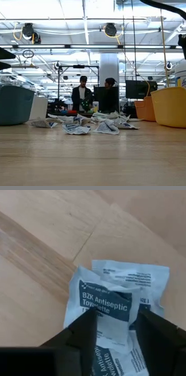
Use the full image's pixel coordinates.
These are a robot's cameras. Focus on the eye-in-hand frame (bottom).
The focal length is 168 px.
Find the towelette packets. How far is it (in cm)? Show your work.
Position in the image: (110, 301)
Edges: (69, 299), (133, 321)
Apparent size = √((133 − 69)² + (321 − 299)²) = 68 px
Physical size ≈ 4.4 cm
Depth = focal length × physical size ÷ apparent size = 168 × 4.4 ÷ 68 = 10.9 cm
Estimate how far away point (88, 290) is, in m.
0.10
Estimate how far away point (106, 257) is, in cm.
11.1
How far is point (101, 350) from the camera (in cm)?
10.7
